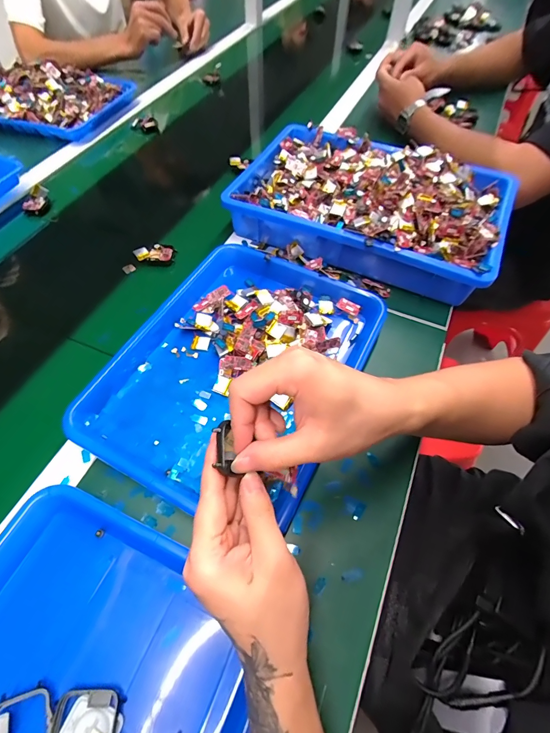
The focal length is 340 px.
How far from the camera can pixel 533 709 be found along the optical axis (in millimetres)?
266

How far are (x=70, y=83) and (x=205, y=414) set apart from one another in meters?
0.85

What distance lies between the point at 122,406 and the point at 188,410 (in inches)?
2.92

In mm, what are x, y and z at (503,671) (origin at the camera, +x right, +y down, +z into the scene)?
(225, 303, 339)

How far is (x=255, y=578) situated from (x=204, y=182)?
4.667 feet

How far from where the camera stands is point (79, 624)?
0.27 metres

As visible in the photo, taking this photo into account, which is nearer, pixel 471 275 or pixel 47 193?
pixel 471 275

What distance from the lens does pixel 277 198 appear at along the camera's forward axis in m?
0.51

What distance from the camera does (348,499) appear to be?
13.19 inches

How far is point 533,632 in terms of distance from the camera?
308 millimetres

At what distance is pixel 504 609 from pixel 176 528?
31.8 cm

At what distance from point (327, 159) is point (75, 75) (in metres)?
0.64

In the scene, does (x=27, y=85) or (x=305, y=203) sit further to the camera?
(x=27, y=85)

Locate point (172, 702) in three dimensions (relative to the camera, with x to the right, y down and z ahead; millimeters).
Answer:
(-78, 254, 244)

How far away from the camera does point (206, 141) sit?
1.25m

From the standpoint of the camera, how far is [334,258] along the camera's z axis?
1.627ft

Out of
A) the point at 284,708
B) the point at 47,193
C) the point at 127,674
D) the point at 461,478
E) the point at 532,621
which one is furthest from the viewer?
the point at 47,193

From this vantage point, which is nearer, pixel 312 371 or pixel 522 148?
pixel 312 371

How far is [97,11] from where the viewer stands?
946 millimetres

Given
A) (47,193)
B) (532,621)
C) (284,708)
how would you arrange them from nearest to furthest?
(284,708), (532,621), (47,193)

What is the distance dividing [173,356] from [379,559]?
12.05 inches

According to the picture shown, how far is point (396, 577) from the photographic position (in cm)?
39.9

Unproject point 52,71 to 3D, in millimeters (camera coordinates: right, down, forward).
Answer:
(-473, -619, 730)
